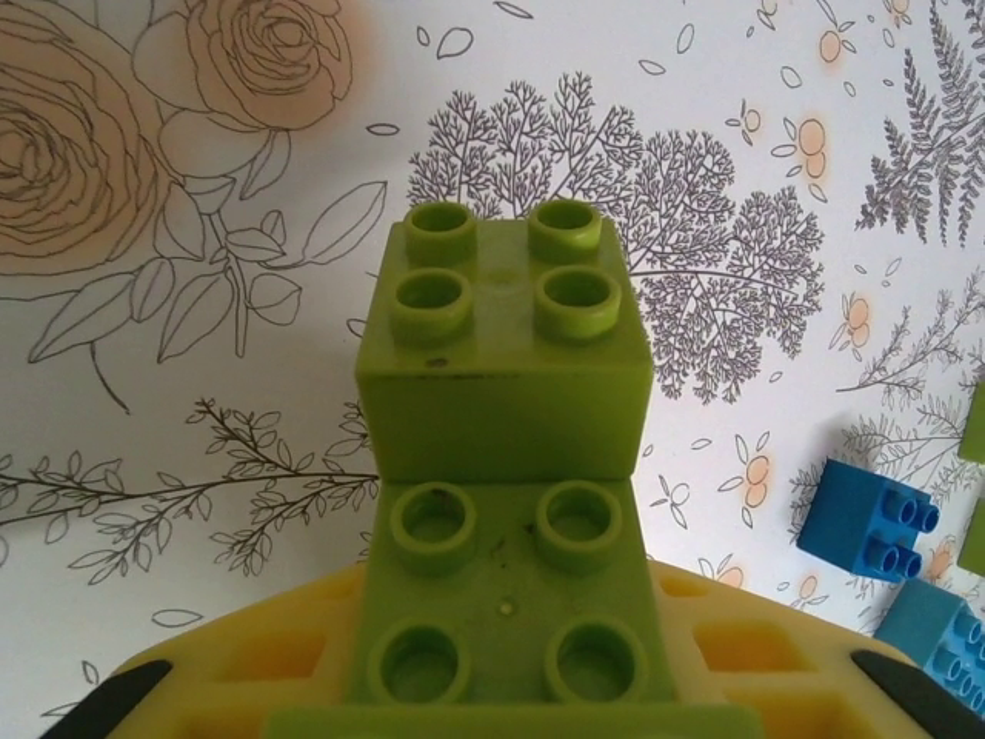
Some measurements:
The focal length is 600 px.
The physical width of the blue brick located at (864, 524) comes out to 3.5 cm.
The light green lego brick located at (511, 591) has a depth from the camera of 6.6 cm.
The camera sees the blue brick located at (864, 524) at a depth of 18.2 cm.
